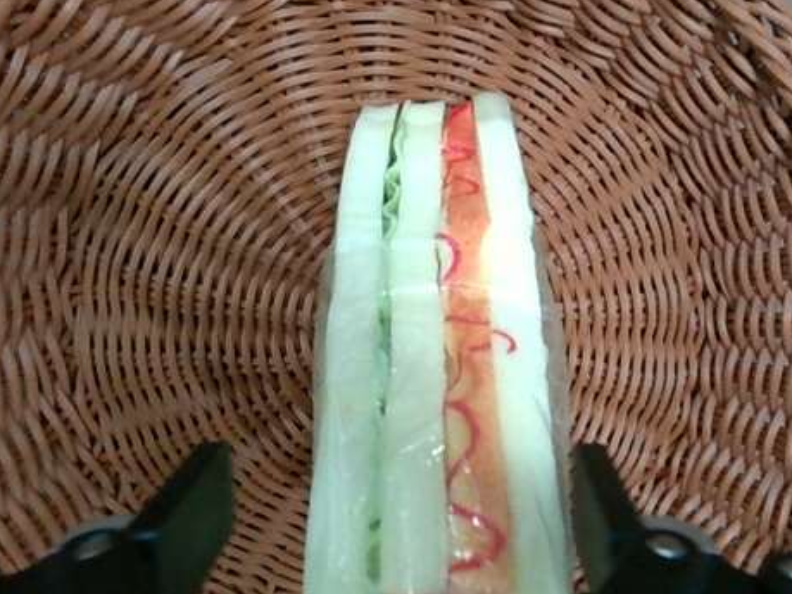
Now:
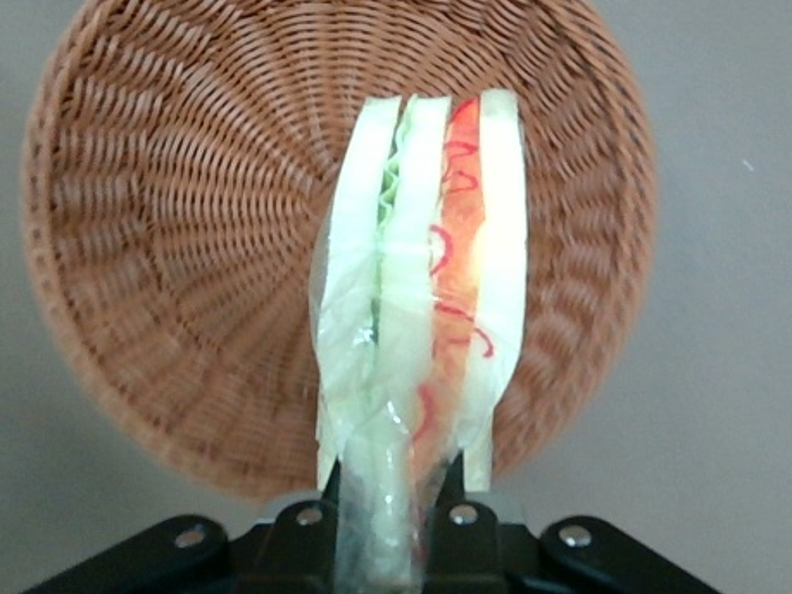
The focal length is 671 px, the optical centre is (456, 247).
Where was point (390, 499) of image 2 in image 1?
moved
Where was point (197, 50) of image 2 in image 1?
[210, 39]
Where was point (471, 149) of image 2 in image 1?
moved
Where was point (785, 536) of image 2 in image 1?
out of view
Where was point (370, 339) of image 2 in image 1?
moved
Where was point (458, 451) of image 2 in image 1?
moved
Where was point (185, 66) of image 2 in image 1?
[185, 58]
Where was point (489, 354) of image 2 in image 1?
moved
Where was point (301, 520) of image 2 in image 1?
on the gripper
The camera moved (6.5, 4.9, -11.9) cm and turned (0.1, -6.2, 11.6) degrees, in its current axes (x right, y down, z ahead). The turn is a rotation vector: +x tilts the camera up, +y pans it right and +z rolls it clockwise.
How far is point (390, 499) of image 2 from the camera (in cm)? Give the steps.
Same point in image 1: it moved, so can't triangulate
Depth by eye ≈ 12.8 cm
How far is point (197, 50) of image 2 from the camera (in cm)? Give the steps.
Same point in image 1: (210, 39)
Lens distortion: small
With the camera's turn undone = (210, 39) rotated by (-0.1, 6.2, -11.6) degrees = (254, 92)
Disparity in x = 254 - 197 = 57 px
Pixels from centre = 254 - 456 = -202 px
Depth = (focal length · move right - pixels from centre · move ahead) / disparity = (671 · 6.5 - (-202) · (-11.9)) / 57 = (4361.5 - 2403.8) / 57 = 1957.7 / 57 = 34.3 cm
